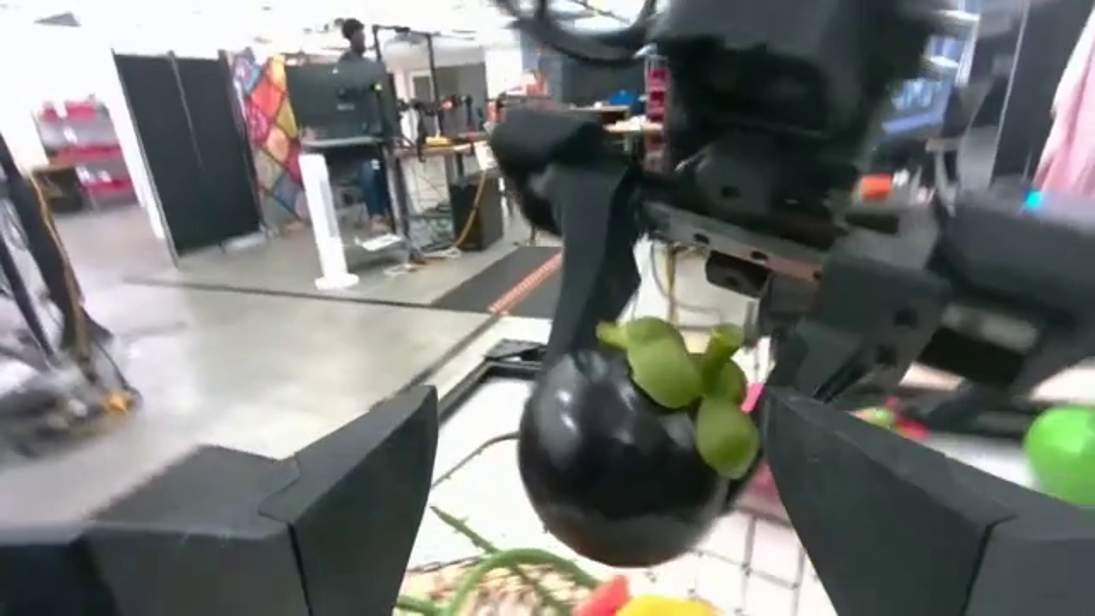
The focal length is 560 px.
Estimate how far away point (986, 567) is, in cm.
5.8
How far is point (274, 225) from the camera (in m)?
5.019
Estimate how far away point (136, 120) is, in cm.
413.1
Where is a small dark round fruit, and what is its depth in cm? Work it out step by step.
Position in the image: (625, 490)
Opposite edges: (530, 396), (699, 540)
Size in the image = √((699 - 530)² + (540 - 396)²) = 222 px
Real size ≈ 5.7 cm
Depth = focal length · real size / size in the image = 560 · 5.7 / 222 = 14.4 cm
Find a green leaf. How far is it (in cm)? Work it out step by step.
Position in the image: (728, 437)
Opposite edges: (728, 401), (728, 478)
Size in the image = 478 - 401 = 77 px
Real size ≈ 1.9 cm
Depth = focal length · real size / size in the image = 560 · 1.9 / 77 = 13.8 cm
